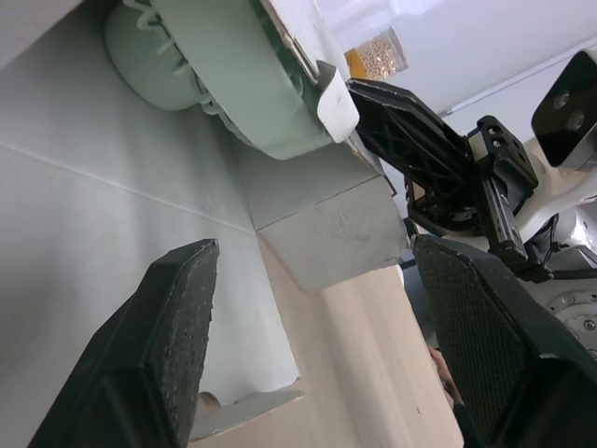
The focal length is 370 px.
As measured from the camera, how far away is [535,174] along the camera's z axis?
17.5 centimetres

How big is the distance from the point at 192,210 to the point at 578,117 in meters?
0.173

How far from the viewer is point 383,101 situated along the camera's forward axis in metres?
0.160

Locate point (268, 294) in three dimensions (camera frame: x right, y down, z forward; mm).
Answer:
(-18, 39, 211)

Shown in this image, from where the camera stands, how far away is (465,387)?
7.4 cm

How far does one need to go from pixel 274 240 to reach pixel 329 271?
0.044 m

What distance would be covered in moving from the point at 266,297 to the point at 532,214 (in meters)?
0.140

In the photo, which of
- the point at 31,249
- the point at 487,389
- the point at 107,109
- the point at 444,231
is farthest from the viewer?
the point at 444,231

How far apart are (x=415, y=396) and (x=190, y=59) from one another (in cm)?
44.4

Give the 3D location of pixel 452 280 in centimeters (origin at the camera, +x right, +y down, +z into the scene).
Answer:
(3.3, 1.2, 8.0)

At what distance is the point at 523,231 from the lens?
16.9 centimetres

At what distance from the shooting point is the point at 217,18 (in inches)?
3.95

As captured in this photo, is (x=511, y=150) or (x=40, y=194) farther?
(x=511, y=150)

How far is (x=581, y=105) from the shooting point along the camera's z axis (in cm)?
15.4

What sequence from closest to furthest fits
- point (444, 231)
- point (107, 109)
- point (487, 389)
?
point (487, 389)
point (107, 109)
point (444, 231)

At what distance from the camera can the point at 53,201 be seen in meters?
0.106

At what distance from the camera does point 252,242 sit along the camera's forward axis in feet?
0.707

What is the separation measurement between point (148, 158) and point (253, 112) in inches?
2.26

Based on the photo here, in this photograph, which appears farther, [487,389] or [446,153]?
[446,153]

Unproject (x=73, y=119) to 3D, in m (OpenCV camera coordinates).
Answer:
(-0.078, -0.037, 0.125)

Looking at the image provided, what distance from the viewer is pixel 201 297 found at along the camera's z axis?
3.36 inches

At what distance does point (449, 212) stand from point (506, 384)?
0.140 meters

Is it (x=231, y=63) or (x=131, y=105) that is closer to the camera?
(x=231, y=63)
